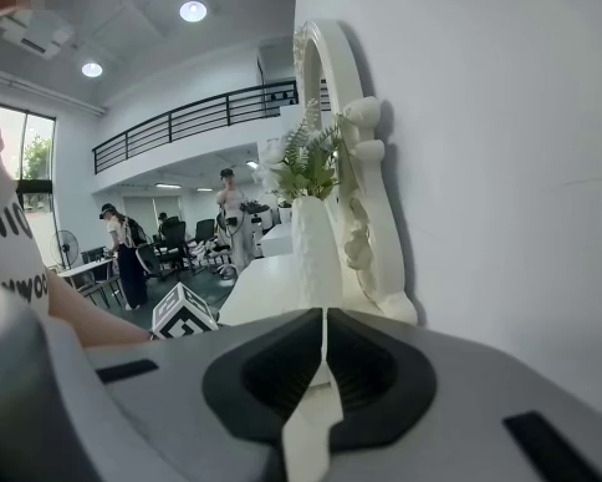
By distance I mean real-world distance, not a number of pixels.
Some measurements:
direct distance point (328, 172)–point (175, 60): 599.5 cm.
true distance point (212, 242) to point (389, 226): 353.0 cm.
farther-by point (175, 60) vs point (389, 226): 278.3 cm.
